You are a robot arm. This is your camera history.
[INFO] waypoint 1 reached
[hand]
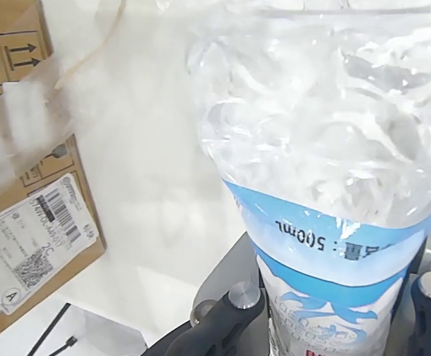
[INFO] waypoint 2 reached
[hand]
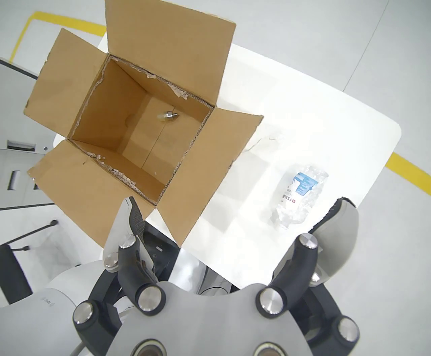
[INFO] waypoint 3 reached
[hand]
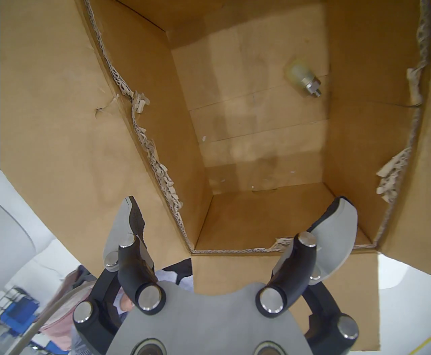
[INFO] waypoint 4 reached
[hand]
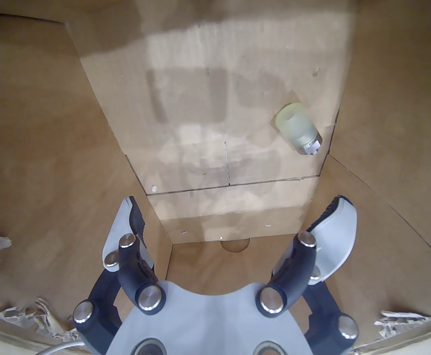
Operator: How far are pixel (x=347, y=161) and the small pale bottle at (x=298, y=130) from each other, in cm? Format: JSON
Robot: {"answer_cm": 5.5}
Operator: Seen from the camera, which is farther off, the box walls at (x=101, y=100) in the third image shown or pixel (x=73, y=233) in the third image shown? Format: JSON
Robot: {"answer": "pixel (x=73, y=233) in the third image shown"}
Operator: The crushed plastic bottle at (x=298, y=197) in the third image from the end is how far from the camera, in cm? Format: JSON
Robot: {"answer_cm": 37.4}
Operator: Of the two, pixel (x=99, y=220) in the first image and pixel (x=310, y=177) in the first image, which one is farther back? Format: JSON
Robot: {"answer": "pixel (x=99, y=220) in the first image"}
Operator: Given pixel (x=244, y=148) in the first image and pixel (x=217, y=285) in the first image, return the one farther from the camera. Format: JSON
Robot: {"answer": "pixel (x=217, y=285) in the first image"}
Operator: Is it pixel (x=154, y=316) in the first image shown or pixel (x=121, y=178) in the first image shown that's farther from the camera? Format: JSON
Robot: {"answer": "pixel (x=154, y=316) in the first image shown"}
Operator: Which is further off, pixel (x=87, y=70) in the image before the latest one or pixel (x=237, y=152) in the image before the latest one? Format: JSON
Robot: {"answer": "pixel (x=237, y=152) in the image before the latest one"}
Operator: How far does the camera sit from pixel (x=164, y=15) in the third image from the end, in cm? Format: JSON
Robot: {"answer_cm": 25.2}
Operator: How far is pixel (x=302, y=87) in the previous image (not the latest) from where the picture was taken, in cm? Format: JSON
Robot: {"answer_cm": 22.9}
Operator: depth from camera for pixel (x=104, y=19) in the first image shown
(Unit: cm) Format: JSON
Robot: {"answer_cm": 25.7}
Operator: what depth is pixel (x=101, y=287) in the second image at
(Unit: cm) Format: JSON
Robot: {"answer_cm": 7.3}
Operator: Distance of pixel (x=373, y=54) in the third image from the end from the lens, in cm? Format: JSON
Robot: {"answer_cm": 90.2}
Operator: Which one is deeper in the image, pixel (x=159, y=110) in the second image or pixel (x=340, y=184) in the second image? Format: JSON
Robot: {"answer": "pixel (x=159, y=110) in the second image"}
